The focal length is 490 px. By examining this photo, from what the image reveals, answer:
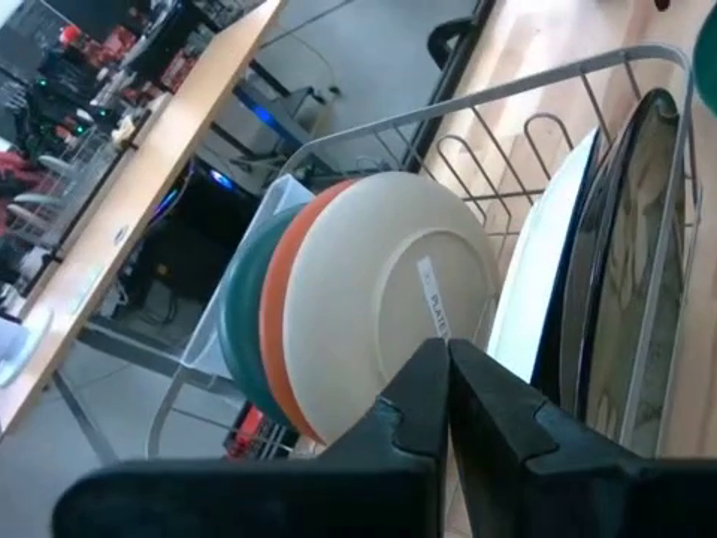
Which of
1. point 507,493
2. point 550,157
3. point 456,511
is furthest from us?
point 550,157

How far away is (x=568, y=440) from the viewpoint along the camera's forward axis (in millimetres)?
59

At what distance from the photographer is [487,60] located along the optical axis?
0.61 meters

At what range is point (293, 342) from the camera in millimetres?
266

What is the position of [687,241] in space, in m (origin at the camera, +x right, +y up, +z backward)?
(0.233, 0.020, -0.320)

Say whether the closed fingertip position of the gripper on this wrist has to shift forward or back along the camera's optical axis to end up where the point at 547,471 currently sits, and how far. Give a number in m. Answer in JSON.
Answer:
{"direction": "back", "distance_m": 0.056}

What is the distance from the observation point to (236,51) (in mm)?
1923

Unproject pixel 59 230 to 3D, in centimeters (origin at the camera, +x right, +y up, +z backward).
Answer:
(-130.8, 16.6, -223.9)

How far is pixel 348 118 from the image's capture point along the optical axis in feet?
9.33

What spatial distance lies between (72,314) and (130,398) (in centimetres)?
150.0

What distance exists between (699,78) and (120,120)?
2778 mm

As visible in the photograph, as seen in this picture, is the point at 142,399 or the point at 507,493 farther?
the point at 142,399

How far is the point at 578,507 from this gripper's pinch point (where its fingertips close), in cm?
6.4

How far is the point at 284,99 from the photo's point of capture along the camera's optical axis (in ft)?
10.51

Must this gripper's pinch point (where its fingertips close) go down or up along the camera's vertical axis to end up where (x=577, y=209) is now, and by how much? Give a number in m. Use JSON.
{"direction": "up", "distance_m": 0.041}

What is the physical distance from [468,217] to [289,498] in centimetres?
30.0

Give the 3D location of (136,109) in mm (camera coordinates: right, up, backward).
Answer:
(-1106, 798, -2532)

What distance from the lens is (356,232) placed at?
27.5 cm

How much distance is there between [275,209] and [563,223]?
339 mm

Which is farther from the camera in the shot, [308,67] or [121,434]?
[308,67]

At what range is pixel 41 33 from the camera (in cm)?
349.9

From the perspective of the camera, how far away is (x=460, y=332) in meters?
0.32

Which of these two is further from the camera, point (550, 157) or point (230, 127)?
point (230, 127)

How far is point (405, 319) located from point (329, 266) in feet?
0.18

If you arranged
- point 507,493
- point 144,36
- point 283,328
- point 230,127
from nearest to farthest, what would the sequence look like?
point 507,493 < point 283,328 < point 144,36 < point 230,127

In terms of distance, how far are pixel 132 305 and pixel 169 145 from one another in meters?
0.70

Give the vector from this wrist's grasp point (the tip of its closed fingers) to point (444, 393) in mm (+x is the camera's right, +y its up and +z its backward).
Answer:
(-7, 0, 33)
